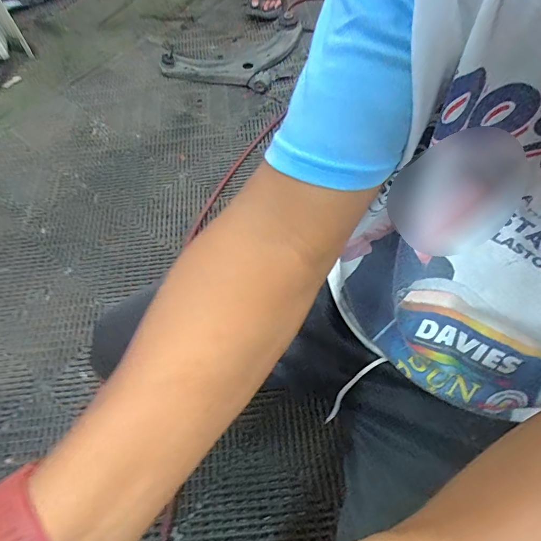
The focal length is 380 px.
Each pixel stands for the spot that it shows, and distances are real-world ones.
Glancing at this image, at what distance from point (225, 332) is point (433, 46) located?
19.1 centimetres

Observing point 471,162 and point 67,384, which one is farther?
point 67,384

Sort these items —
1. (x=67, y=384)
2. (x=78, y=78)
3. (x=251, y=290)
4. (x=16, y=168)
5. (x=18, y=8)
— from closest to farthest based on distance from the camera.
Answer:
1. (x=251, y=290)
2. (x=67, y=384)
3. (x=16, y=168)
4. (x=78, y=78)
5. (x=18, y=8)

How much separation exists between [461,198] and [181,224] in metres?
0.82

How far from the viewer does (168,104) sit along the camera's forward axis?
4.049ft

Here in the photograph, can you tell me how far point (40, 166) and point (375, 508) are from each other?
1210 millimetres

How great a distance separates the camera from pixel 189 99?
1.23m

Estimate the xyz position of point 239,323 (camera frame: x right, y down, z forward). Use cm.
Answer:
(-1.9, 3.1, 22.7)

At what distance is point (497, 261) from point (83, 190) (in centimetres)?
107.1

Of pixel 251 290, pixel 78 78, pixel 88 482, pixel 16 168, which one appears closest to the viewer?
pixel 88 482

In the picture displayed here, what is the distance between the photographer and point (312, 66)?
233 mm

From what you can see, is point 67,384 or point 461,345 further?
point 67,384

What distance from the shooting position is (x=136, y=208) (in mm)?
1032

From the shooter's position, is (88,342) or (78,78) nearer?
(88,342)

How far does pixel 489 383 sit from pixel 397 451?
5.03 inches

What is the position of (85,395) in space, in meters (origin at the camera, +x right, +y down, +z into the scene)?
(-0.382, 0.258, 0.792)

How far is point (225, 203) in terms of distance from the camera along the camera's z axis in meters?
1.05

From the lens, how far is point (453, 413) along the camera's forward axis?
0.40 meters

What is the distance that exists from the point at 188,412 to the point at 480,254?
0.25 m

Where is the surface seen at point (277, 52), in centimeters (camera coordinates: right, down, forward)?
(2.3, -74.0, 129.2)

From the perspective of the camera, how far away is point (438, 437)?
40.3cm

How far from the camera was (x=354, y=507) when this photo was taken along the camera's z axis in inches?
16.97

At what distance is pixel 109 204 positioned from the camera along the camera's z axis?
103.8 cm
